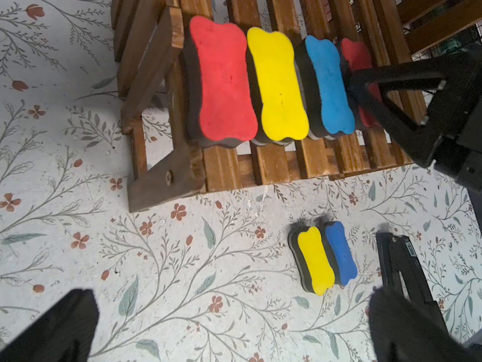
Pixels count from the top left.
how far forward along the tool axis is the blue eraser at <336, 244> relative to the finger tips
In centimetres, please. 20.7 centimetres
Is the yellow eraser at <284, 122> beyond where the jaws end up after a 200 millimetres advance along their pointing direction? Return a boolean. False
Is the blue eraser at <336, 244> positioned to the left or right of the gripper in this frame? Right
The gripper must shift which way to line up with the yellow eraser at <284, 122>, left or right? Right
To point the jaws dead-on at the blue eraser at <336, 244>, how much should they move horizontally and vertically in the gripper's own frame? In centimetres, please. 13.7 centimetres right and 18.9 centimetres down
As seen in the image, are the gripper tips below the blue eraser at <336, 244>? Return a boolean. True
